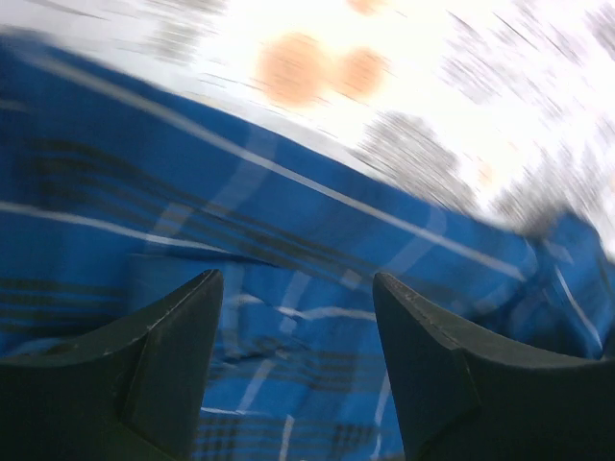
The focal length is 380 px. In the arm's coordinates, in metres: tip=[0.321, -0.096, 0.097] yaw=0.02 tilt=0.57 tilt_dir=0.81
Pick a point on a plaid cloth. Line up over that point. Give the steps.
Plaid cloth: pixel (137, 187)
Spot straight below the gripper: (251, 220)
Error right in the image: about -0.052 m
Error up in the image: about 0.023 m
Image right, in the arm's axes = (cos(yaw), sin(yaw)) = (cos(0.02), sin(0.02)) = (1.000, 0.020)
Image up, in the arm's axes = (-sin(yaw), cos(yaw)) = (-0.020, 1.000)
Move = error right * image right + error up * image up = -0.052 * (1.000, 0.020) + 0.023 * (-0.020, 1.000) = (-0.052, 0.022) m
Goal = tip + move = (0.321, -0.096) + (-0.052, 0.022) = (0.269, -0.074) m
Length of the move = sqrt((-0.052)^2 + 0.022^2) = 0.056 m
Lined up to begin with (within 0.02 m)? 0.056 >= 0.02, so no
